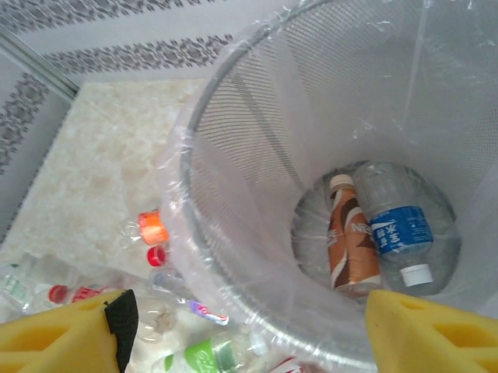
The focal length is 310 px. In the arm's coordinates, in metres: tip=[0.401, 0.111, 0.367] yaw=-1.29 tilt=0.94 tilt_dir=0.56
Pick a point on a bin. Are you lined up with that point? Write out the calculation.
Bin: pixel (256, 116)
Where the gripper would land if it went straight down: (306, 316)
Error right in the picture ≈ -0.042 m
Error up in the picture ≈ 0.181 m
Picture right, in the arm's axes = (cos(yaw), sin(yaw)) = (cos(-1.29), sin(-1.29)) = (0.277, -0.961)
Picture up, in the arm's axes = (-sin(yaw), cos(yaw)) = (0.961, 0.277)
Move = error right × picture right + error up × picture up = -0.042 × (0.277, -0.961) + 0.181 × (0.961, 0.277) = (0.162, 0.090) m
Goal = tip + move = (0.401, 0.111) + (0.162, 0.090) = (0.563, 0.201) m
Length of the move = √(0.162² + 0.090²) = 0.185 m
Lined up (within 0.02 m)? 0.185 ≥ 0.02, so no
